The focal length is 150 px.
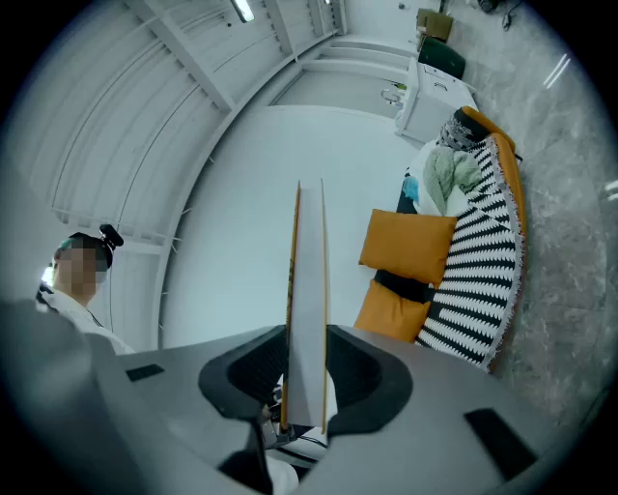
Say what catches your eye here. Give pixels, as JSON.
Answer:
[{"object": "book", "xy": [307, 289]}]

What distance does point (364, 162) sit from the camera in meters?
0.956

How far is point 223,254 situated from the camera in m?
1.167

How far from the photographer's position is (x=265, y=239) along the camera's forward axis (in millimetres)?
1078

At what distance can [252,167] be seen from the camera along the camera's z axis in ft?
3.949

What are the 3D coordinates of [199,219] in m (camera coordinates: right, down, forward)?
(-1.154, -0.322, 1.300)

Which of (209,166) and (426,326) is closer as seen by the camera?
(426,326)

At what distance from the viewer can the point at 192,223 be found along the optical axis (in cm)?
132.6

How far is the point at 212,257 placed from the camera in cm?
119.7

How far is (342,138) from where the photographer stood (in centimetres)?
101.9

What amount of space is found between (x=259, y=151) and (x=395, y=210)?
130.9 cm

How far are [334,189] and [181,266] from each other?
69.33 inches

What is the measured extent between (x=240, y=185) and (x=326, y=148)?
2.710ft

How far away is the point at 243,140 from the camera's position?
4.209 ft

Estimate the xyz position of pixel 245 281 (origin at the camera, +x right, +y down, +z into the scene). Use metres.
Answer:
(-0.497, 0.242, 1.069)

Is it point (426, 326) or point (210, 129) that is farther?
point (210, 129)

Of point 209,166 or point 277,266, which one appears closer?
point 277,266

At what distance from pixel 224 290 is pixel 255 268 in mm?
375
